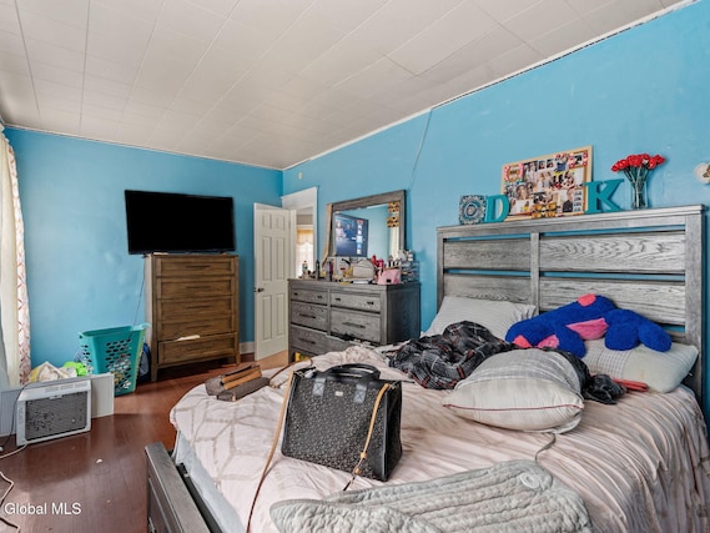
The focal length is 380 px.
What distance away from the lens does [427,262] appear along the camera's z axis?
326 centimetres

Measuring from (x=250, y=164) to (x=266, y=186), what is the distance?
36 centimetres

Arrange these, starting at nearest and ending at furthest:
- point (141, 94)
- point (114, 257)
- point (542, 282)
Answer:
point (542, 282) < point (141, 94) < point (114, 257)

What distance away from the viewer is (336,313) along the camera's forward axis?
347 centimetres

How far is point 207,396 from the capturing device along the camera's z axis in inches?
63.3

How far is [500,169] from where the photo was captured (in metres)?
2.72

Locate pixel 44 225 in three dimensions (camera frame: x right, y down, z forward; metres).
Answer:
(-3.12, -0.41, 3.78)

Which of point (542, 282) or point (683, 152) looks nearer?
point (683, 152)

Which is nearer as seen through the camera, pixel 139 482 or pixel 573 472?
pixel 573 472

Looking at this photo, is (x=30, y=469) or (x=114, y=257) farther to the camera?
(x=114, y=257)

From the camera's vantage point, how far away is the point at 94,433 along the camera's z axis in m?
2.70

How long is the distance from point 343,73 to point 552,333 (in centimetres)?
210

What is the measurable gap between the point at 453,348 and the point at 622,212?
45.3 inches

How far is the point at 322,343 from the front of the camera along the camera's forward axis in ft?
11.8

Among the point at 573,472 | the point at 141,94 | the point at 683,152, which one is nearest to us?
the point at 573,472

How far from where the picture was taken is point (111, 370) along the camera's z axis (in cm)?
345

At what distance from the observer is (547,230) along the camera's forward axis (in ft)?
7.68

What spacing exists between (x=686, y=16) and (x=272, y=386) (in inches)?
107

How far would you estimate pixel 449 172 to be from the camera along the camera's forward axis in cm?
307

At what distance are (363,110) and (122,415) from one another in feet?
10.5

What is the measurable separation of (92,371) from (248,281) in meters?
2.05

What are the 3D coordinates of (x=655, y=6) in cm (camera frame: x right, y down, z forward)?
(153, -132, 193)

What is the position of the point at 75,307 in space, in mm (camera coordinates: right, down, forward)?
(-2934, 432, 3954)
